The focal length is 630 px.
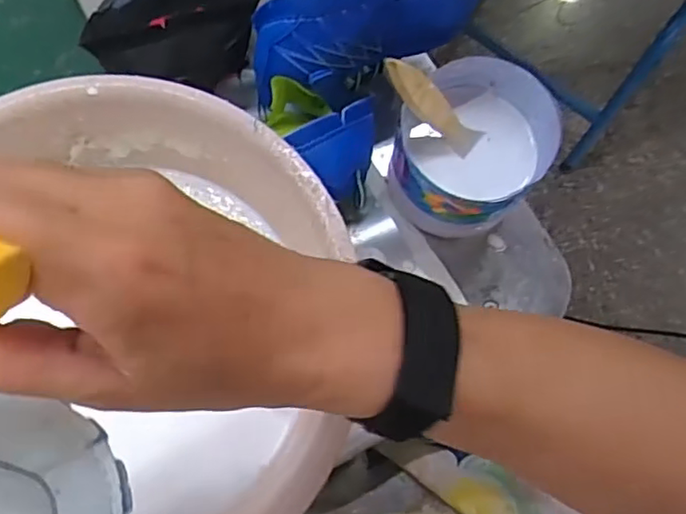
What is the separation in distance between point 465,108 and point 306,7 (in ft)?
0.482

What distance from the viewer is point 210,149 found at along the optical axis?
42.6 centimetres

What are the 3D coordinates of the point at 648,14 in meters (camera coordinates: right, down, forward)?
(0.682, -0.543, 1.467)

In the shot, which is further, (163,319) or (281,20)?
(281,20)

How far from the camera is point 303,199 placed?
15.26 inches

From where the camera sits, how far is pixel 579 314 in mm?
1367

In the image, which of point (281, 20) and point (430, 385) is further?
point (281, 20)

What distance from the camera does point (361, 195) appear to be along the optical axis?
1.566 ft

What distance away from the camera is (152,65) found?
1.536 feet

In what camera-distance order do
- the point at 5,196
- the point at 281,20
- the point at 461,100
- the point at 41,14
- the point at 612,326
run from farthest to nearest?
the point at 612,326 > the point at 41,14 > the point at 461,100 > the point at 281,20 > the point at 5,196

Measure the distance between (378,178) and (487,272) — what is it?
0.377 ft

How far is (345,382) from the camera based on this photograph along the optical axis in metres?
0.213

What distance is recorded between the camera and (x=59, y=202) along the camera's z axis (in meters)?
0.163

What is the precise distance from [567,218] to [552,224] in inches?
1.39

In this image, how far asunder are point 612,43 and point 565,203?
427 mm

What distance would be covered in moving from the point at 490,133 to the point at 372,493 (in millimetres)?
298

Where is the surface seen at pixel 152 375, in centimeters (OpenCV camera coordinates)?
(-5.4, 3.4, 17.7)

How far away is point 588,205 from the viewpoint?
1.351 metres

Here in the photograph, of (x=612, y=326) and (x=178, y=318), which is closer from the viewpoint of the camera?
(x=178, y=318)

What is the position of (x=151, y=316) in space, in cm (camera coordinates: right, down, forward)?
(-5.1, 1.6, 16.6)

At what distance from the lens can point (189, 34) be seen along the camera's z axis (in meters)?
0.463

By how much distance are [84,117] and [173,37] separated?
99mm

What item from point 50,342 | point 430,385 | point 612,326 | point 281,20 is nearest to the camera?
point 50,342
